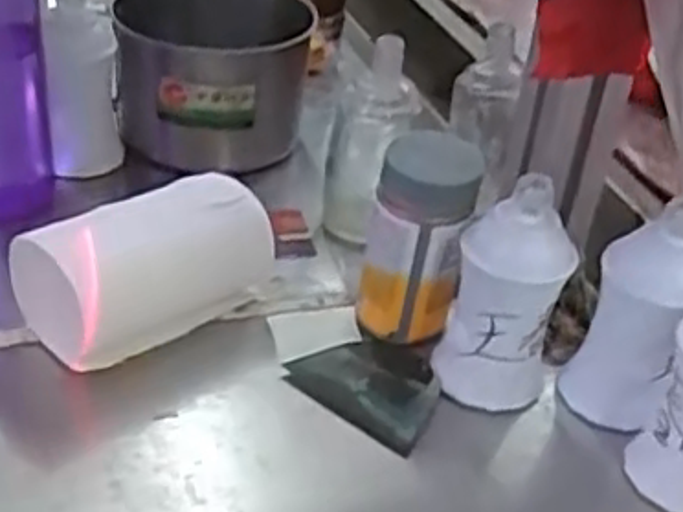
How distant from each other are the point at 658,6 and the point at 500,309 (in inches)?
6.02

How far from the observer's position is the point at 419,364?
1.854 ft

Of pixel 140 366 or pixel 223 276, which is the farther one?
pixel 223 276

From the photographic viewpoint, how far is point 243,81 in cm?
67.7

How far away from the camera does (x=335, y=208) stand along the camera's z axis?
2.247 feet

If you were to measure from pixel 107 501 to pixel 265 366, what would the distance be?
0.139 metres

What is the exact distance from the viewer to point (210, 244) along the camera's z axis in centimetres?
60.8

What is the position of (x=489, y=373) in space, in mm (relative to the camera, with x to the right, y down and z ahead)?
(76, 62, 545)

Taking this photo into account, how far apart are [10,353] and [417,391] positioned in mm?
220

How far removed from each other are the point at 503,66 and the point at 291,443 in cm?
28.8

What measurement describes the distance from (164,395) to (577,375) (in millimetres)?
221

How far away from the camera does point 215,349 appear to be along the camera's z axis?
1.895 ft

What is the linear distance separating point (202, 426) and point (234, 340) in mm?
77

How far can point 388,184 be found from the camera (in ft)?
1.799

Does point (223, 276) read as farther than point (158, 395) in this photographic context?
Yes

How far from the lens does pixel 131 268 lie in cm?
61.4

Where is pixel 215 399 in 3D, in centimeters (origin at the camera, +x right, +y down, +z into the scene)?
(-6.7, 7.7, 54.6)

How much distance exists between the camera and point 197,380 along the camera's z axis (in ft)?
1.828

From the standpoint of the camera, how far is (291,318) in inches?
23.82

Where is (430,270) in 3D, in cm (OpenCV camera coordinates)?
(4.6, 0.9, 56.3)

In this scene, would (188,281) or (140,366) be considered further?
(188,281)
